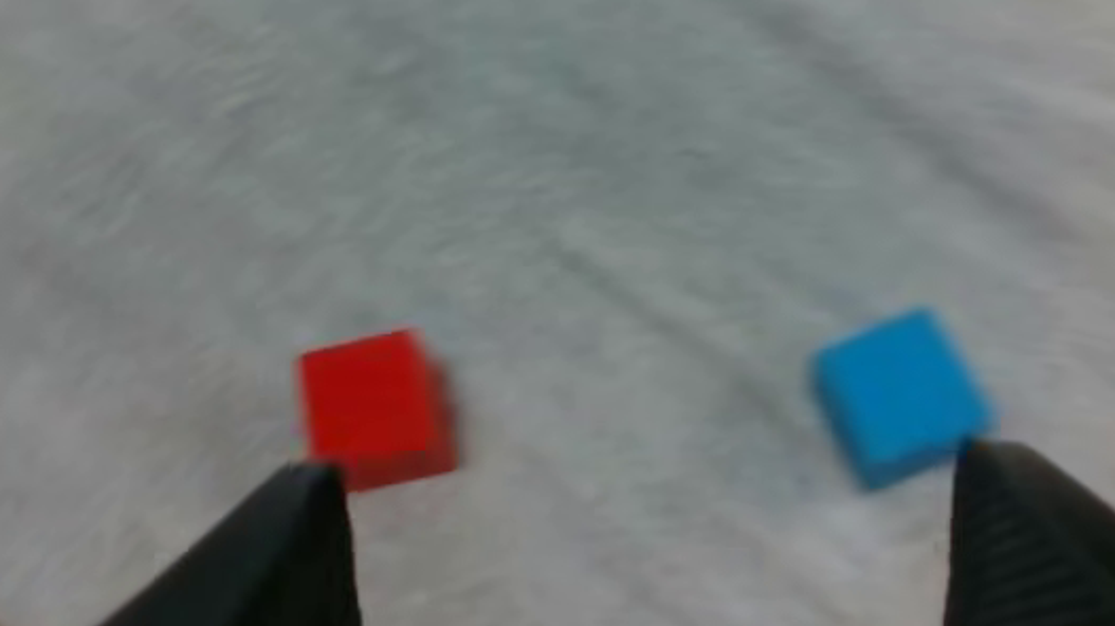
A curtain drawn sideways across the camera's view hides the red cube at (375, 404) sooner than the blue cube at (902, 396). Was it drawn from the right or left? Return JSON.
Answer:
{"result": "left"}
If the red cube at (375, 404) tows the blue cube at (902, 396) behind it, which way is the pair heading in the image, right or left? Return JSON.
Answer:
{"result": "left"}
